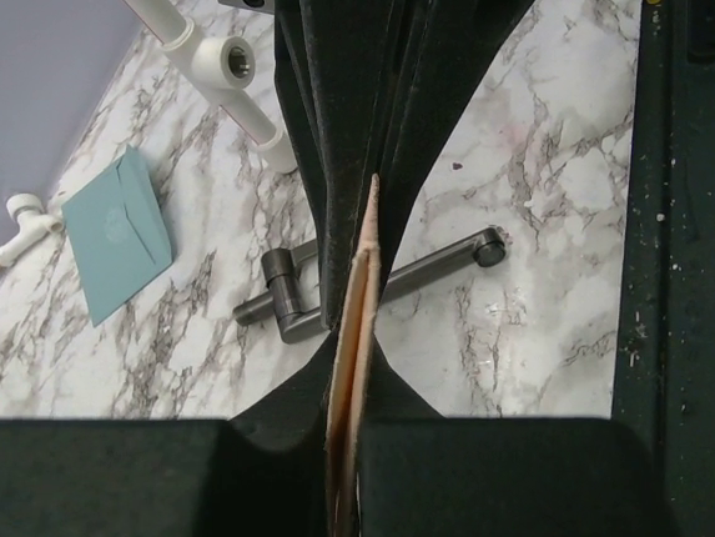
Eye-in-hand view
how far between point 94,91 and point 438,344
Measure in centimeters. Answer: Just about 67.4 cm.
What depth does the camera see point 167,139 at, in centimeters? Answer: I'd say 62.9 cm.
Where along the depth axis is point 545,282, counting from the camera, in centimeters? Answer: It's roughly 36.1 cm from the lens.
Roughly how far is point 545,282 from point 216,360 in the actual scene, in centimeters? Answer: ~29.2 cm
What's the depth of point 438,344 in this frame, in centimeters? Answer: The depth is 37.3 cm.
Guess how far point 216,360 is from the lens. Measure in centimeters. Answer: It's about 44.7 cm away.
